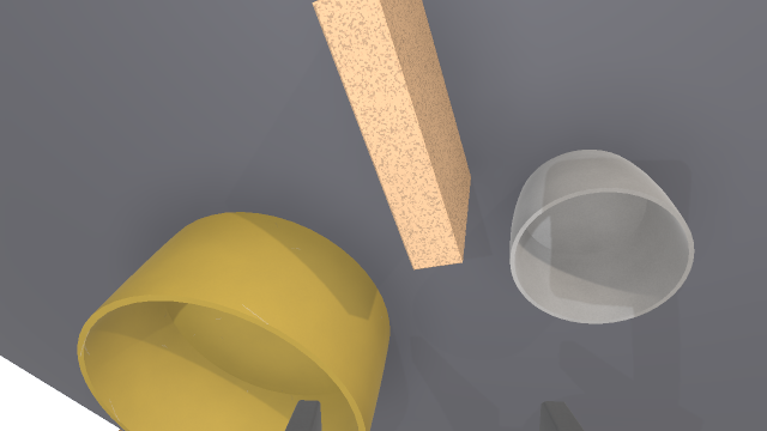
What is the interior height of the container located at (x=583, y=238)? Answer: ~4.2cm.
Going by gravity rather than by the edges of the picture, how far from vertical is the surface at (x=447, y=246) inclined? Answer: ~89 degrees.
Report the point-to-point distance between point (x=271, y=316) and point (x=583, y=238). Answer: ~15.1cm.
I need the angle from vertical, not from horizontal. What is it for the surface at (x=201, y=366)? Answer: ~3 degrees.
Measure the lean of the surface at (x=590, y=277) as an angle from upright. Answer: ~8 degrees.
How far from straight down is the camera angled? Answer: ~34 degrees.
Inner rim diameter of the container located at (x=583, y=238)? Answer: ~6.3cm.
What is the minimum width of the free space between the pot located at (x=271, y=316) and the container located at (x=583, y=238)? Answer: ~8.5cm.
